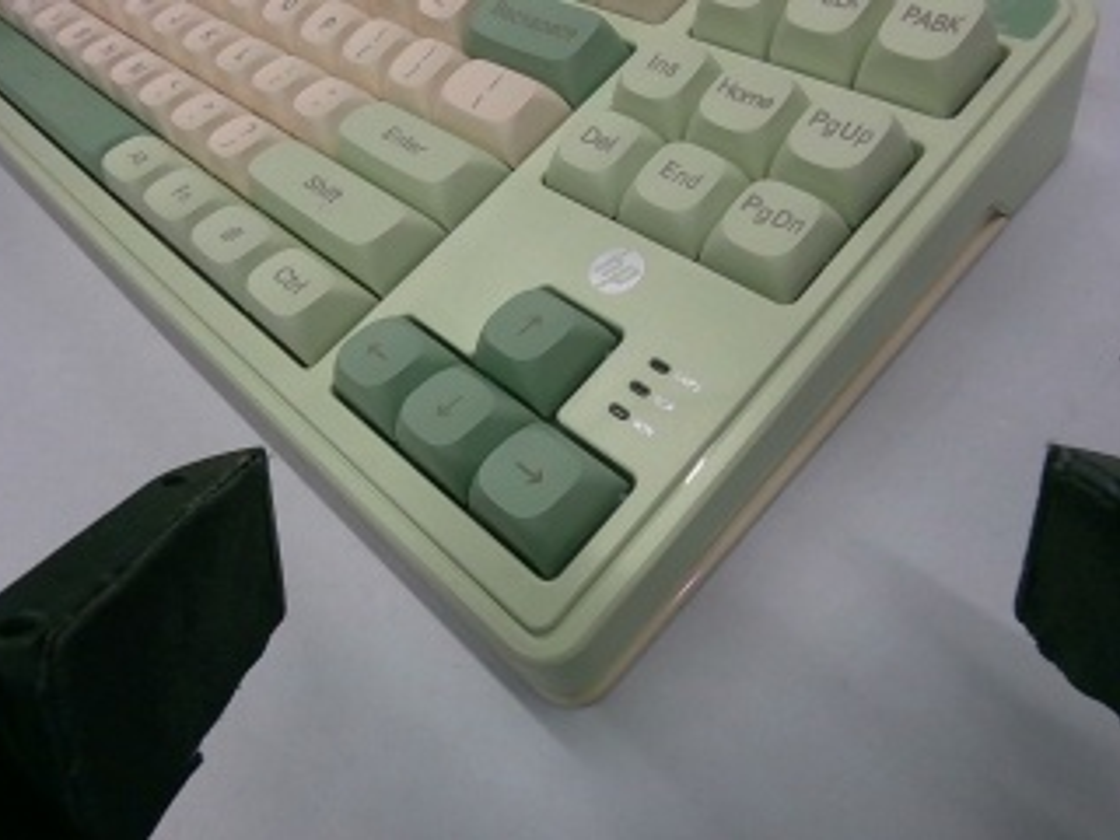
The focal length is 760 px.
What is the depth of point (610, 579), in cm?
10.8
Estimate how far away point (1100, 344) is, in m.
0.134
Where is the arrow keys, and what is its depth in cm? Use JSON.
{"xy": [474, 411], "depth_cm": 11.7}
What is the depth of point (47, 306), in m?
0.202
